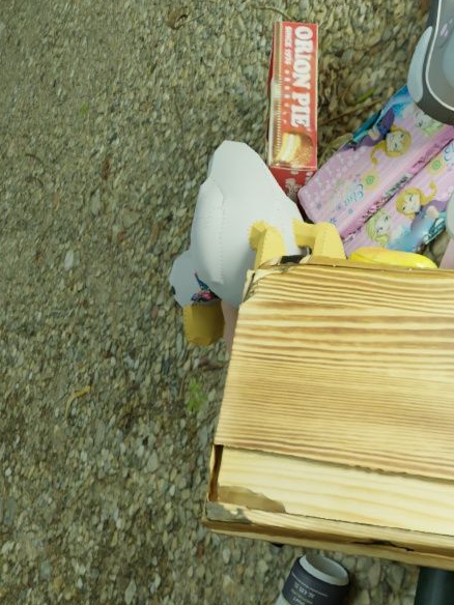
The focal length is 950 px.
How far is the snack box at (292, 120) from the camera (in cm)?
119.9
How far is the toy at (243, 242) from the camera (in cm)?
110.9
